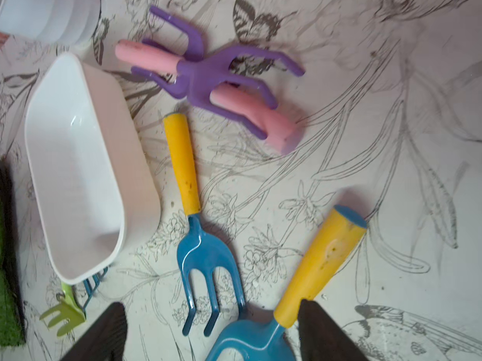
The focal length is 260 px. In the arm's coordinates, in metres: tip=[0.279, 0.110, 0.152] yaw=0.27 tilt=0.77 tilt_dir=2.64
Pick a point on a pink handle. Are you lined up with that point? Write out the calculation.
Pink handle: at (137, 54)
Spot straight below the gripper: (308, 247)
Offset right in the image: about -0.174 m
Offset up in the image: about 0.176 m
Image right, in the arm's axes = (cos(yaw), sin(yaw)) = (cos(0.27), sin(0.27)) = (0.964, 0.267)
Image up, in the arm's axes = (-sin(yaw), cos(yaw)) = (-0.267, 0.964)
Move = offset right * image right + offset up * image up = -0.174 * (0.964, 0.267) + 0.176 * (-0.267, 0.964) = (-0.215, 0.123) m
New position = tip + move = (0.279, 0.110) + (-0.215, 0.123) = (0.064, 0.233) m
Distance to move = sqrt((-0.215)^2 + 0.123^2) = 0.248 m
Lined up (within 0.02 m)? 0.248 >= 0.02, so no
